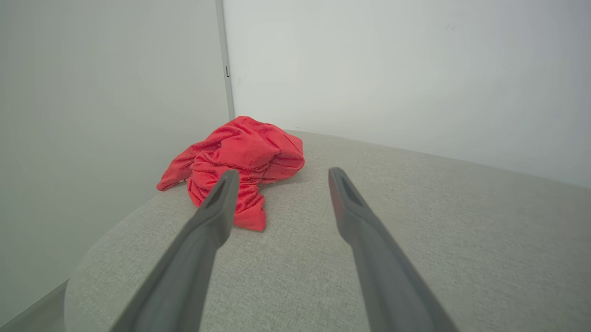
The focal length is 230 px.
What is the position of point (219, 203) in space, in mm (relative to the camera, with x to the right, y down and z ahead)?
(-28, 16, 82)

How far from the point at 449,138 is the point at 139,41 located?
0.837 metres

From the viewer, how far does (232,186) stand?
0.303 ft

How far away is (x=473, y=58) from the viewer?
20.57 inches

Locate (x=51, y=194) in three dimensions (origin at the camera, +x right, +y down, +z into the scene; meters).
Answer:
(-0.497, 0.072, 0.431)

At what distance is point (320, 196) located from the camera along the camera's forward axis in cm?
33.0

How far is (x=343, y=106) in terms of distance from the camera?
2.311ft

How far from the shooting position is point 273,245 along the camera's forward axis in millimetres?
260

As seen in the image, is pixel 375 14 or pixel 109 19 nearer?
pixel 109 19

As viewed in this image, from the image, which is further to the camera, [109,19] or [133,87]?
[133,87]

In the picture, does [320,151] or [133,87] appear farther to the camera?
[133,87]

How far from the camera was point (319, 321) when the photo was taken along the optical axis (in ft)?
0.643

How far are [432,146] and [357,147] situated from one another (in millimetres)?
302

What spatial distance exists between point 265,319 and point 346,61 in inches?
25.28

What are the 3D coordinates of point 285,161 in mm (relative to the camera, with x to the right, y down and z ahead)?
(-15, 4, 337)

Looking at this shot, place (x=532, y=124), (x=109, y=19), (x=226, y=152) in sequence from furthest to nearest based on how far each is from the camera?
(x=532, y=124) → (x=109, y=19) → (x=226, y=152)

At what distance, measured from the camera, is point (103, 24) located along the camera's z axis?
451 millimetres

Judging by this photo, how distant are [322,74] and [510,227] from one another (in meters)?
0.573

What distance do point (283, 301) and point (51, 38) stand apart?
0.584 metres

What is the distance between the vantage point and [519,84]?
0.503 meters

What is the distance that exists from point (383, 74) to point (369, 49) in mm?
79

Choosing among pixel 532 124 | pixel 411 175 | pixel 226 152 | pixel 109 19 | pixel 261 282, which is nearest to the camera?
pixel 261 282

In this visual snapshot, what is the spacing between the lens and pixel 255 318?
20.0cm
